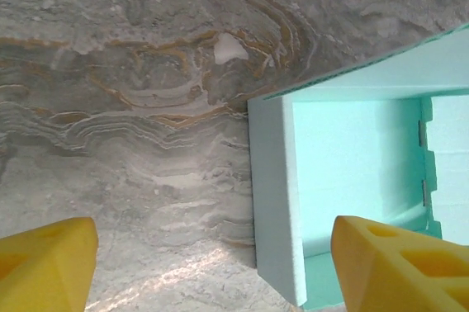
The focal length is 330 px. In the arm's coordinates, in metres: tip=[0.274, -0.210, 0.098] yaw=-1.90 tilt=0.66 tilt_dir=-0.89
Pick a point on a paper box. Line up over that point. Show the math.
Paper box: at (367, 140)
Where the gripper would land: (153, 196)
Gap right in the picture ≈ 0.147 m
Gap up in the picture ≈ 0.030 m
Picture right, in the arm's axes = (cos(yaw), sin(yaw)) = (cos(-1.90), sin(-1.90)) = (-0.323, -0.946)
Picture up, in the arm's axes = (-sin(yaw), cos(yaw)) = (0.946, -0.323)
Move = gap right * picture right + gap up * picture up = 0.147 * (-0.323, -0.946) + 0.030 * (0.946, -0.323) = (-0.019, -0.149) m
Target = tip + move = (0.274, -0.210) + (-0.019, -0.149) = (0.255, -0.359) m
Distance to move = sqrt((-0.019)^2 + (-0.149)^2) = 0.150 m
Already lined up (within 0.02 m)? 0.150 >= 0.02, so no
